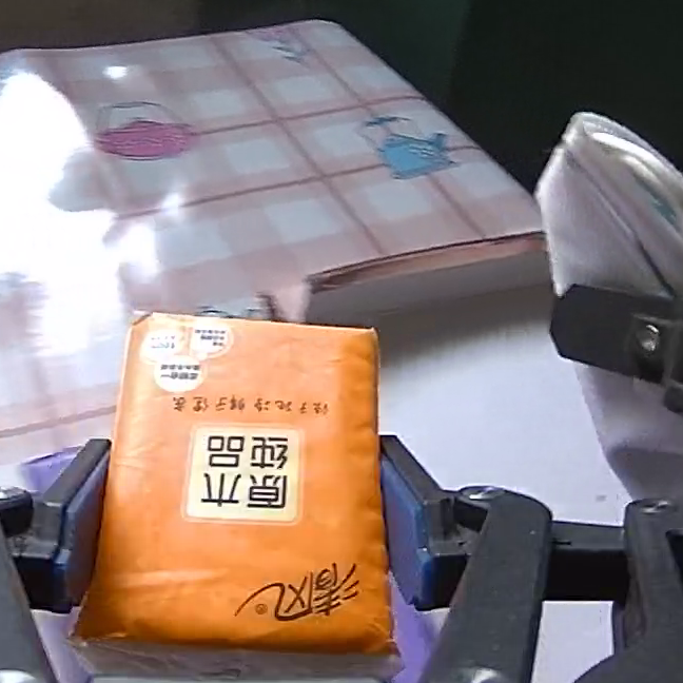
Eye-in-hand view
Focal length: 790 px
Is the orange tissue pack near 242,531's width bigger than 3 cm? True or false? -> True.
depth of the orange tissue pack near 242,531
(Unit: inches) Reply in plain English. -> The camera sees the orange tissue pack near 242,531 at a depth of 4.7 in.
